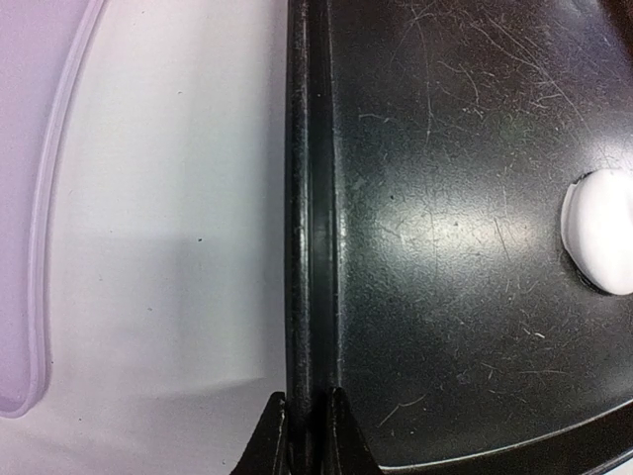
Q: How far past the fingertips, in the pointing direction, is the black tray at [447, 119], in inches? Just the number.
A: 2.3
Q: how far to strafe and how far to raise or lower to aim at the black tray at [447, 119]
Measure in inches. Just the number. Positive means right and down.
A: (2.1, -3.0)
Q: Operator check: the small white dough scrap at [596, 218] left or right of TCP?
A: right
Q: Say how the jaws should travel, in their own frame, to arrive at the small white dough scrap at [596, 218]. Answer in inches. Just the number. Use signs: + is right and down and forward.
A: (4.8, -1.9, 1.4)
